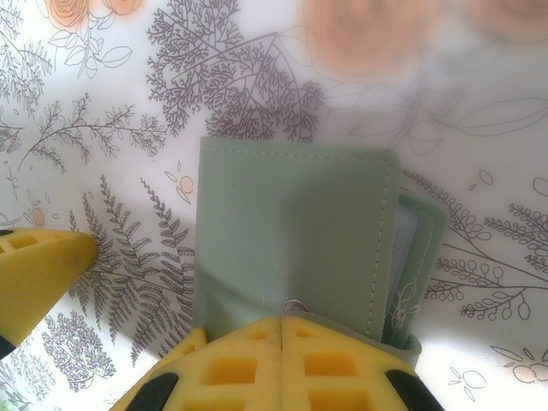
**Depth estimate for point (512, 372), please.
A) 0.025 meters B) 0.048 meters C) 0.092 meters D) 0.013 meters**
C

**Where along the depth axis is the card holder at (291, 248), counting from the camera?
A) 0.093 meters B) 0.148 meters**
A

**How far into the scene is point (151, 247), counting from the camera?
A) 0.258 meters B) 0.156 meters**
B

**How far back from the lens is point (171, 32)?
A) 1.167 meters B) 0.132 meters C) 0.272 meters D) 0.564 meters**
B

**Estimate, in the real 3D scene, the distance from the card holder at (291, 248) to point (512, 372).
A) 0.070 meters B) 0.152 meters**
A

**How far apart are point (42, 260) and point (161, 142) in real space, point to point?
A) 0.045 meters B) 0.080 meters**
B

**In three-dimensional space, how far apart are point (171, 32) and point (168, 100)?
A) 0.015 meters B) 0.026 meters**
B

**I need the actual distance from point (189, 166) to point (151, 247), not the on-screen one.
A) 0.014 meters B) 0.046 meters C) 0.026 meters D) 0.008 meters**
B

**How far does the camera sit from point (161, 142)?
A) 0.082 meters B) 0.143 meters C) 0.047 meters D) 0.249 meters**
B

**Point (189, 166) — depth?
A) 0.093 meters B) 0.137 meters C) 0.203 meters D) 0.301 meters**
B

